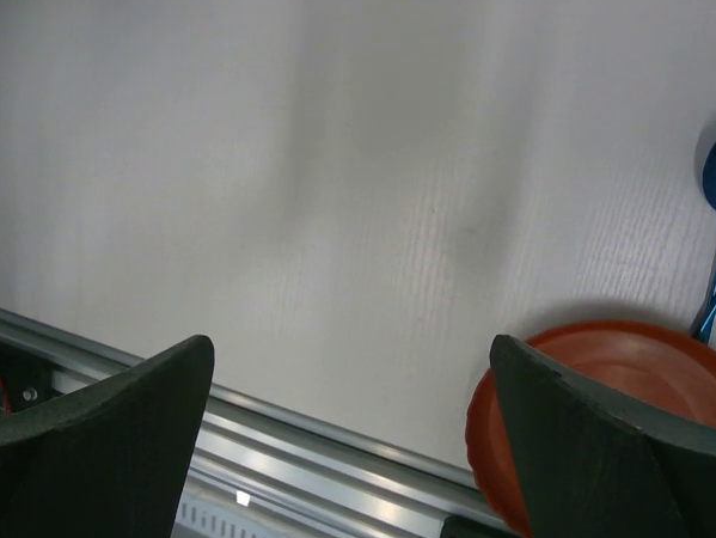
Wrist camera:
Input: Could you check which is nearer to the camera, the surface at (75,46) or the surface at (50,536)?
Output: the surface at (50,536)
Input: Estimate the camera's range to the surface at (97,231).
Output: 42.3 cm
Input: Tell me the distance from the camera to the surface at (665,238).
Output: 27.2 cm
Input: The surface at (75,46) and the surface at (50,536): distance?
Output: 43.9 cm
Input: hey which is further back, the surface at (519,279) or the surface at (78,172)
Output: the surface at (78,172)
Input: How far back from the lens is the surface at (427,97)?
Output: 30.3 cm
